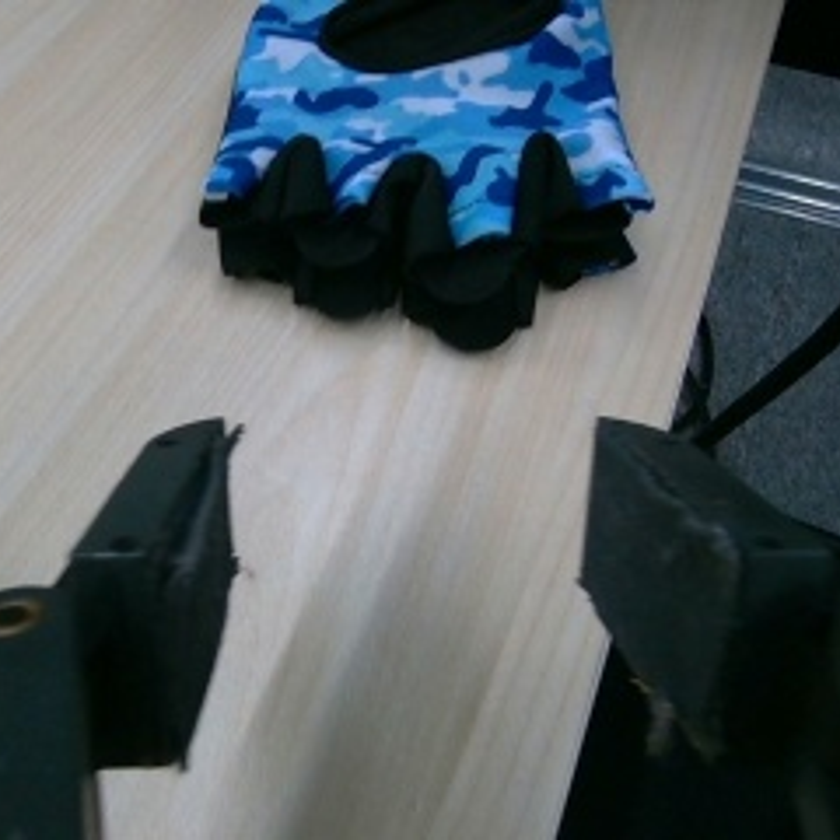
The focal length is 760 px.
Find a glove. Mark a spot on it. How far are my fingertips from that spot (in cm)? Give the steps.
Where the fingertips would meet: at (414, 470), depth ≈ 11.4 cm
Glove: at (425, 180), depth ≈ 15.7 cm
Forward = object depth - fingertip depth = 15.7 - 11.4 = 4.3 cm
Right of the fingertips ≈ 0.6 cm
Down from the fingertips ≈ -5.7 cm
Total distance = sqrt(forward^2 + right^2 + down^2) = sqrt(4.3^2 + 0.6^2 + (-5.7)^2) = 7.2 cm
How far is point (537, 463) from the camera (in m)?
0.15
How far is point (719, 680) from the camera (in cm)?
7.0
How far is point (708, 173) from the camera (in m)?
0.19
